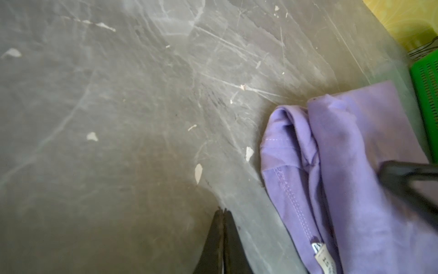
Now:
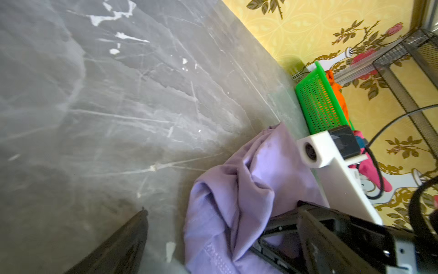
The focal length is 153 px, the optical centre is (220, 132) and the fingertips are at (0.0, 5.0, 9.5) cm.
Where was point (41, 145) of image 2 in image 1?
[179, 44]
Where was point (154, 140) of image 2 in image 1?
[245, 67]
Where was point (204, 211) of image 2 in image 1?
[281, 137]
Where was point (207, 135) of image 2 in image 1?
[290, 80]
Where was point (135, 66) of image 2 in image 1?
[236, 4]
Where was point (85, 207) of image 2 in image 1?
[199, 92]
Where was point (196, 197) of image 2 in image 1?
[275, 121]
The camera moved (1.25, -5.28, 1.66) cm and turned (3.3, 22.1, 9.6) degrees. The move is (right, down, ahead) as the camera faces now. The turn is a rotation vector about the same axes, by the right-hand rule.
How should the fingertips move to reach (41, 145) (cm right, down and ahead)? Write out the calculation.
Match in image 1: (179, 44)
Lens distortion: small, but non-square pixels can throw off triangulation
Estimated depth ≈ 8.0 cm
Right of the camera = (x - centre x) × depth / focal length = (41 - 220) × 8.0 / 153 = -9.4 cm
Down from the camera = (y - centre y) × depth / focal length = (145 - 132) × 8.0 / 153 = 0.7 cm
Offset = (right, down, depth) - fingertips = (-9.4, 0.7, 8.0) - (0.0, 5.0, 9.5) = (-9.4, -4.3, -1.5) cm
Between the fingers? no
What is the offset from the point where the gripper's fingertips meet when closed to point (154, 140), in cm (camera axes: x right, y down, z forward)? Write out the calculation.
Match in image 1: (245, 67)
Lens distortion: small
Without the rotation = (245, 67) rotated by (-3.3, -22.1, -9.6) degrees = (175, 77)
Parallax in y = 77 - 140 = -63 px
Pixels from centre = 77 - 132 = -55 px
Depth = (focal length × move down - pixels from centre × move ahead) / parallax = (153 × (-5.28) - (-55) × 1.66) / (-63) = (-807.84 - (-91.3)) / (-63) = -716.54 / (-63) = 11.4 cm
Right of the camera = (x - centre x) × depth / focal length = (154 - 220) × 11.4 / 153 = -4.9 cm
Down from the camera = (y - centre y) × depth / focal length = (140 - 132) × 11.4 / 153 = 0.6 cm
Offset = (right, down, depth) - fingertips = (-4.9, 0.6, 11.4) - (0.0, 5.0, 9.5) = (-4.9, -4.4, 1.9) cm
Between the fingers? no
